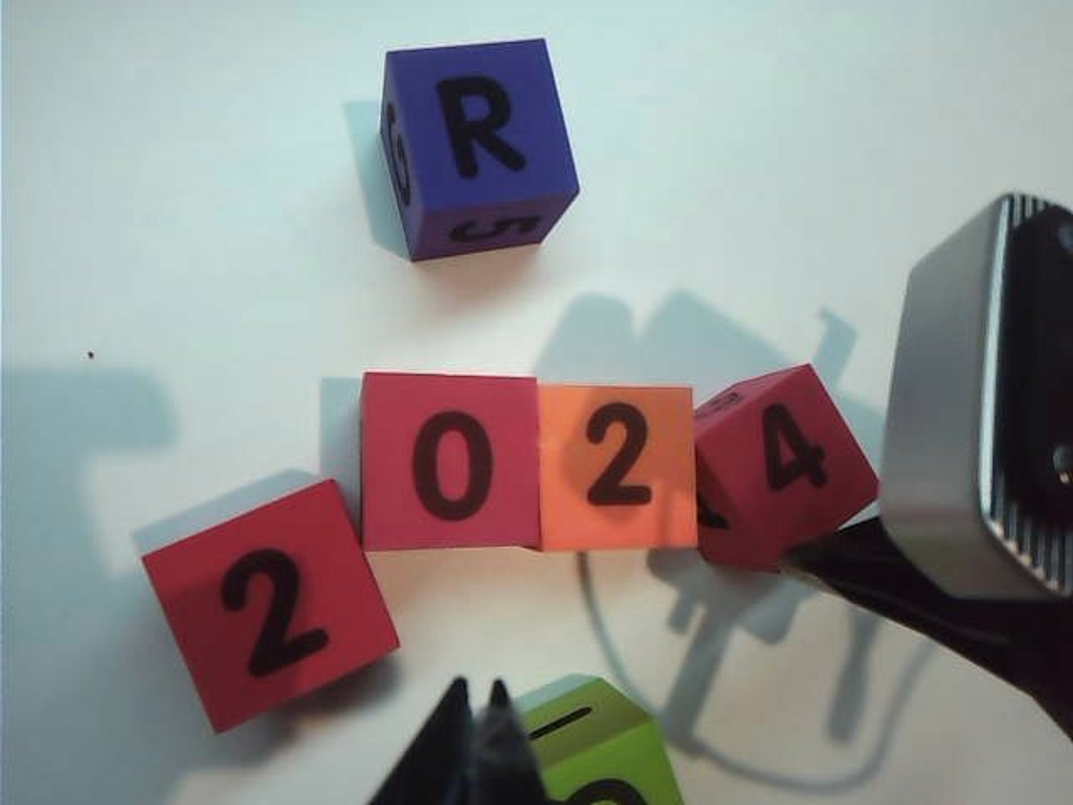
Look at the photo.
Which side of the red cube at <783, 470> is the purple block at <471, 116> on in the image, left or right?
left
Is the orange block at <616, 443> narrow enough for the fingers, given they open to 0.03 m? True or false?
False.
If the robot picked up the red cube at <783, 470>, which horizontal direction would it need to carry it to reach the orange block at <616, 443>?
left
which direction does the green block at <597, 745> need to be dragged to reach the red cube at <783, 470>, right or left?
right
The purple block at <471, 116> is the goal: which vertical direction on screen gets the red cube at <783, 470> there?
up
